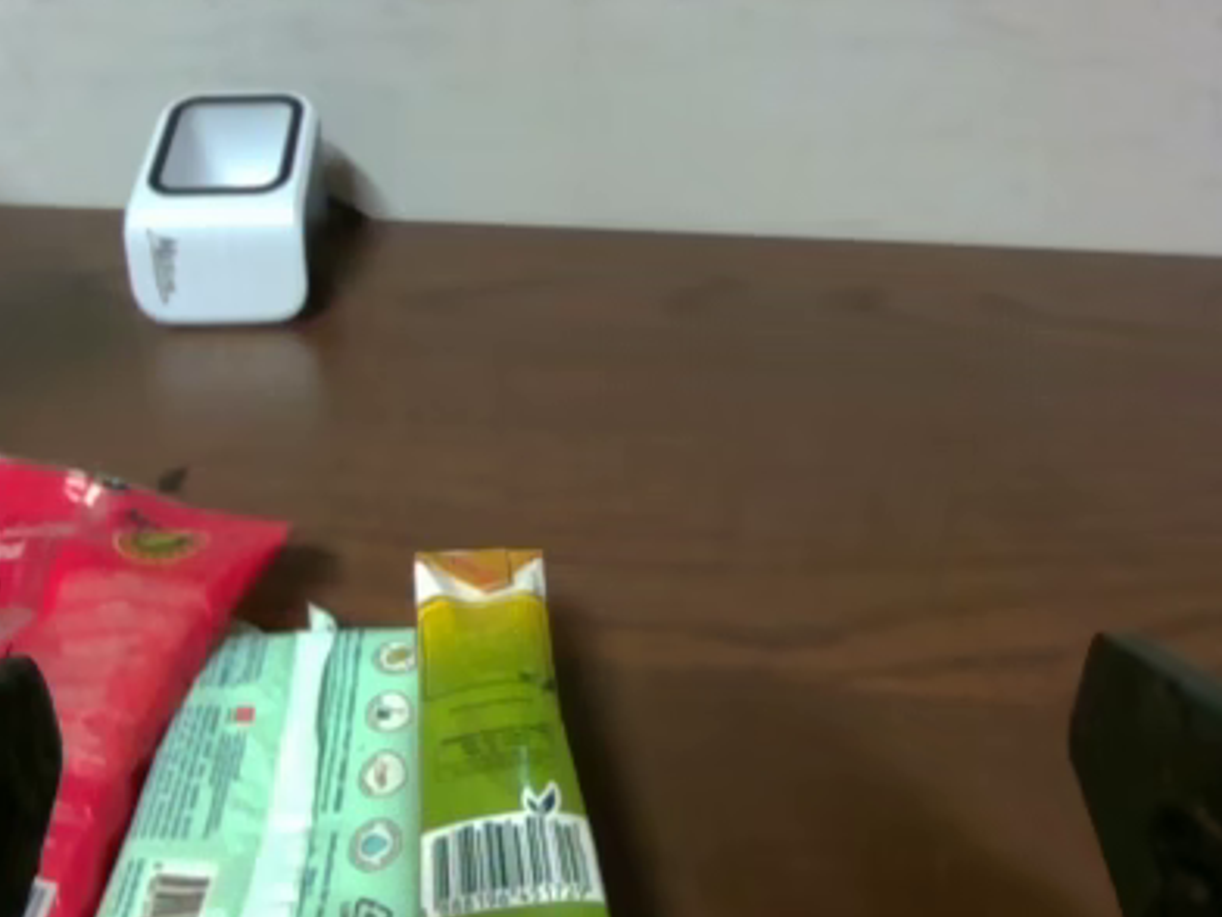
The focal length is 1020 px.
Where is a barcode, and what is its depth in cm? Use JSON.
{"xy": [503, 859], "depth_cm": 19.9}
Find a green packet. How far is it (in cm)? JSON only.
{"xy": [275, 821], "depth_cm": 24.8}
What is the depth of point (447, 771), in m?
0.218
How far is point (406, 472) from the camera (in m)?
0.408
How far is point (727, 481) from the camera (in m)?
0.402
